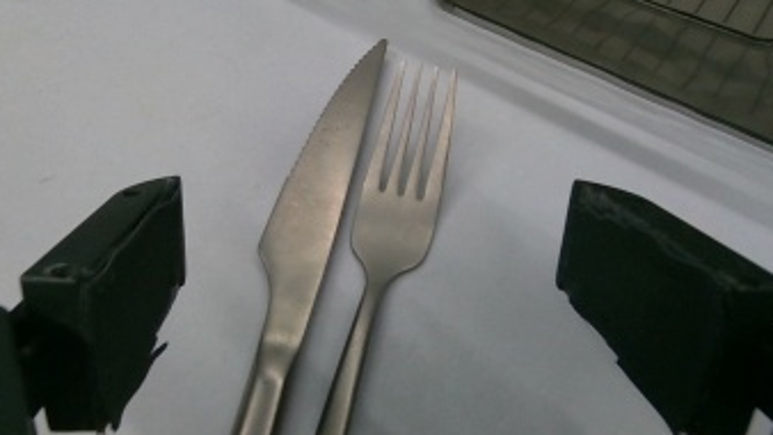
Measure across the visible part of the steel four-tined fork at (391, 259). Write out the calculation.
Actual span ≈ 1.7 cm
Edge pixels: (354, 250), (414, 265)
Apparent span = √((414 − 354)² + (265 − 250)²) = 62 px
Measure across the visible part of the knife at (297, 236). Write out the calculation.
Actual span ≈ 2.0 cm
Edge pixels: (267, 227), (330, 246)
Apparent span = √((330 − 267)² + (246 − 227)²) = 66 px
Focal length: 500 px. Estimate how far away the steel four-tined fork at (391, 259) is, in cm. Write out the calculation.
Depth = focal length × actual span / apparent span = 500 × 1.7 / 62 = 13.7 cm
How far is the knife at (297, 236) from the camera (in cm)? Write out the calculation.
Depth = focal length × actual span / apparent span = 500 × 2.0 / 66 = 15.2 cm
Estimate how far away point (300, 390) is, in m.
0.12
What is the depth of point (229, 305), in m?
0.14
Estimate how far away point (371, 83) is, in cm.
17.8
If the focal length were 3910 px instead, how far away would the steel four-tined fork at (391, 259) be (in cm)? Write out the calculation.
Depth = focal length × actual span / apparent span = 3910 × 1.7 / 62 = 107.2 cm
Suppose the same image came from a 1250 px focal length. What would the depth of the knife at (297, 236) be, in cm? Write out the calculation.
Depth = focal length × actual span / apparent span = 1250 × 2.0 / 66 = 37.9 cm
